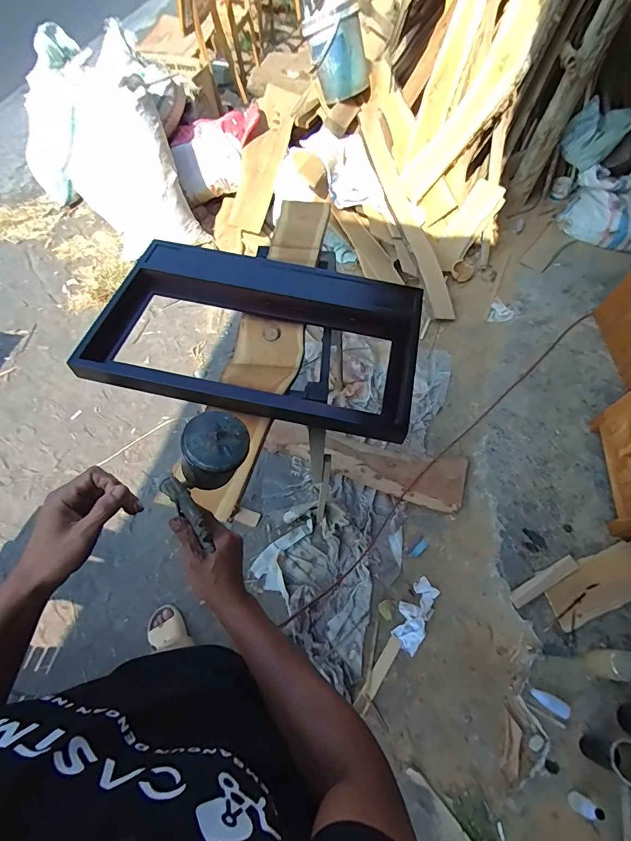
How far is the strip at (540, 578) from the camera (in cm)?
134.9
